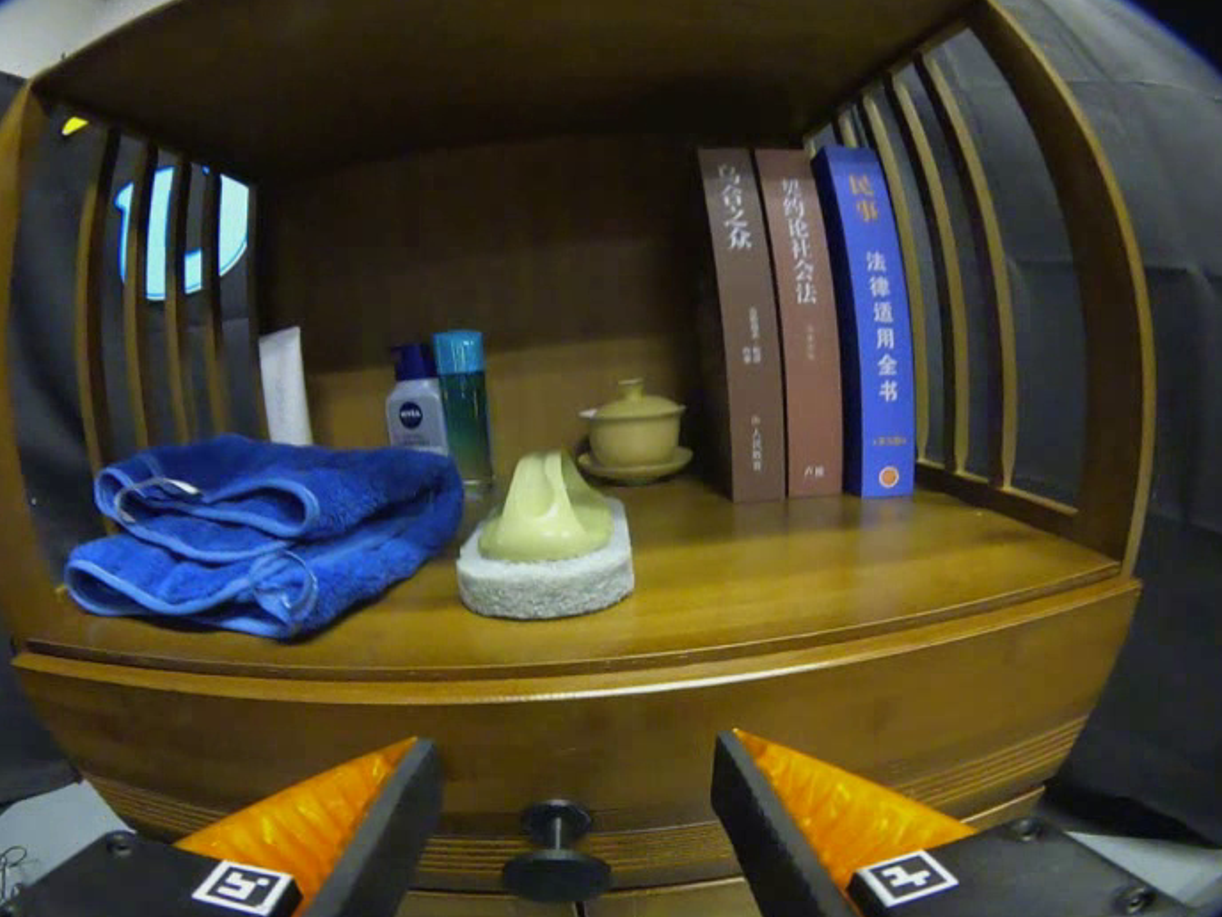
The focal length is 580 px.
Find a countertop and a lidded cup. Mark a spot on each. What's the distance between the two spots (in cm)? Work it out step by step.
Countertop: pixel (810, 578), depth: about 22.8 cm
Lidded cup: pixel (636, 432), depth: about 41.3 cm
Difference across the image: about 11.2 cm
Depth difference = 41.3 - 22.8 = 18.5 cm
Total distance = sqrt(difference across the image^2 + depth difference^2) = sqrt(11.2^2 + 18.5^2) = 21.6 cm
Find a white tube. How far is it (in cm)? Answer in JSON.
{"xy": [286, 382], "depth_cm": 42.0}
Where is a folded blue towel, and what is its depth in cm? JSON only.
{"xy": [260, 534], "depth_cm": 23.1}
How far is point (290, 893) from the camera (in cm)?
6.2
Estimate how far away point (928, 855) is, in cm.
6.3
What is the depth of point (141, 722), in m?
0.171
